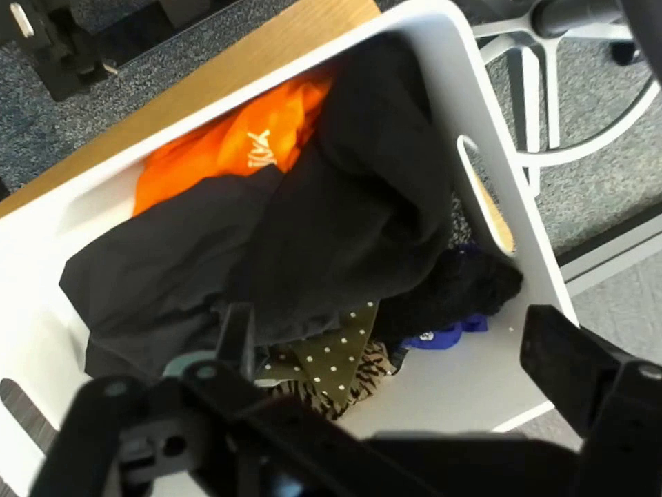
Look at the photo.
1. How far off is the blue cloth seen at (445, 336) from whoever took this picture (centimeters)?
44.9 centimeters
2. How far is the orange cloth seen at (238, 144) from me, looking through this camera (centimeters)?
38.5 centimeters
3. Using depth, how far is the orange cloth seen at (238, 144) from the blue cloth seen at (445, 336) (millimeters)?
241 millimeters
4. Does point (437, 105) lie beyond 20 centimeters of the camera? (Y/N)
Y
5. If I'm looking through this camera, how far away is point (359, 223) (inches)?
14.7 inches
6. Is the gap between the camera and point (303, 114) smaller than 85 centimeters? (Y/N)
Y
